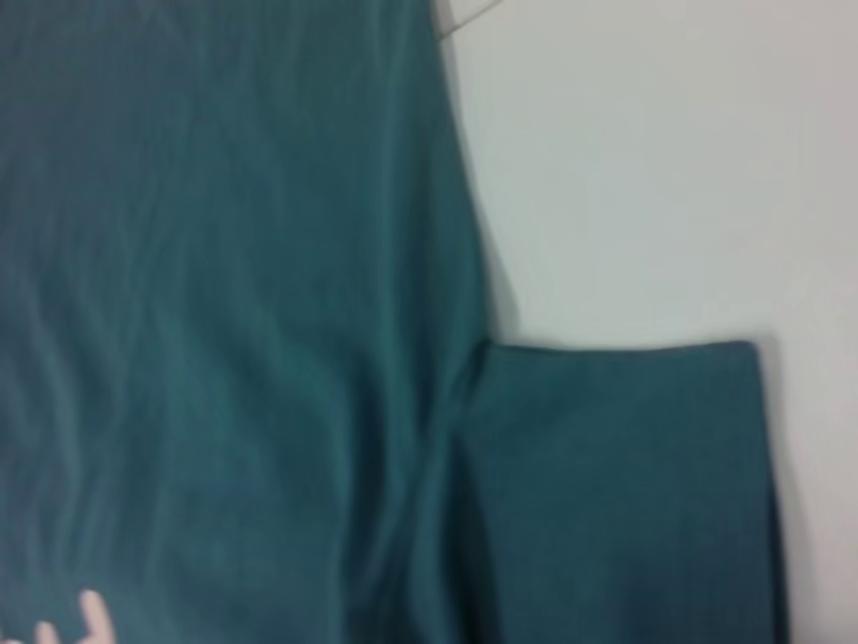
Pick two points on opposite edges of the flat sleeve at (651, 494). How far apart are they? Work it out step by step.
Actual span ≈ 8.1 cm
Endpoints: (475, 497), (775, 493)
Span in pixels = sqrt((775 - 475)^2 + (497 - 493)^2) = 300 px
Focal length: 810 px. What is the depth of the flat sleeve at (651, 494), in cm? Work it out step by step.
Distance from the camera = focal length * actual span / span in pixels = 810 * 8.1 / 300 = 21.9 cm
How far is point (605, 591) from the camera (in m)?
0.21
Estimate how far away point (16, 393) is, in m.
0.39
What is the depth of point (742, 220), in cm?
22.5
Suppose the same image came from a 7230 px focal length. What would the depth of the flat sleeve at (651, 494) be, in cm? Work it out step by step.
Distance from the camera = focal length * actual span / span in pixels = 7230 * 8.1 / 300 = 195.2 cm
